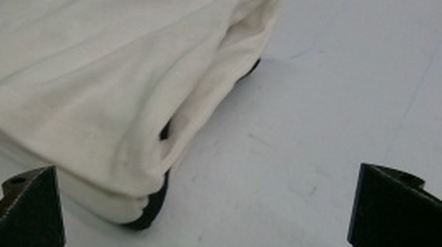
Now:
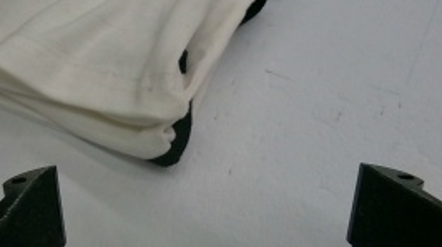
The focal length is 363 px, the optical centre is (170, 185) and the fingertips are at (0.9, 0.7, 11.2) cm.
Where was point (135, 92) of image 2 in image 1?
[112, 160]
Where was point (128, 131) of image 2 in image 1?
[102, 195]
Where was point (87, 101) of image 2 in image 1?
[65, 159]
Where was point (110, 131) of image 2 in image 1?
[85, 191]
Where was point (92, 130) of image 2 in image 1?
[68, 186]
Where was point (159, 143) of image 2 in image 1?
[131, 211]
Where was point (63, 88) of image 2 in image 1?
[45, 142]
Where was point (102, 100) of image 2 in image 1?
[80, 160]
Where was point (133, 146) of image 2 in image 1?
[106, 209]
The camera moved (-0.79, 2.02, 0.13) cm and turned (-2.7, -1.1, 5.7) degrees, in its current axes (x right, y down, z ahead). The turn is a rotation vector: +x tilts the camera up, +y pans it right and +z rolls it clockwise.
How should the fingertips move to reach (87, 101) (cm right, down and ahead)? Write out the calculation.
Same point in image 1: (65, 159)
Lens distortion: small
With the camera's turn undone = (65, 159) rotated by (2.7, 1.1, -5.7) degrees = (69, 152)
Disparity in y = 152 - 101 = 51 px
Pixels from centre = 152 - 185 = -33 px
Depth = (focal length × move down - pixels from centre × move ahead) / disparity = (363 × 2.02 - (-33) × 0.13) / 51 = (733.26 - (-4.29)) / 51 = 737.55 / 51 = 14.5 cm
Right of the camera = (x - centre x) × depth / focal length = (87 - 170) × 14.5 / 363 = -3.3 cm
Down from the camera = (y - centre y) × depth / focal length = (101 - 185) × 14.5 / 363 = -3.4 cm
Offset = (right, down, depth) - fingertips = (-3.3, -3.4, 14.5) - (0.9, 0.7, 11.2) = (-4.2, -4.1, 3.3) cm
Between the fingers? no
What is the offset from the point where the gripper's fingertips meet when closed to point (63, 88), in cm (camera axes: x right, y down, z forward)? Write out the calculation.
Same point in image 1: (45, 142)
Lens distortion: small
With the camera's turn undone = (45, 142) rotated by (2.7, 1.1, -5.7) degrees = (48, 137)
Disparity in y = 137 - 88 = 49 px
Pixels from centre = 137 - 185 = -48 px
Depth = (focal length × move down - pixels from centre × move ahead) / disparity = (363 × 2.02 - (-48) × 0.13) / 49 = (733.26 - (-6.24)) / 49 = 739.5 / 49 = 15.1 cm
Right of the camera = (x - centre x) × depth / focal length = (63 - 170) × 15.1 / 363 = -4.5 cm
Down from the camera = (y - centre y) × depth / focal length = (88 - 185) × 15.1 / 363 = -4.0 cm
Offset = (right, down, depth) - fingertips = (-4.5, -4.0, 15.1) - (0.9, 0.7, 11.2) = (-5.4, -4.7, 3.9) cm
Between the fingers? no
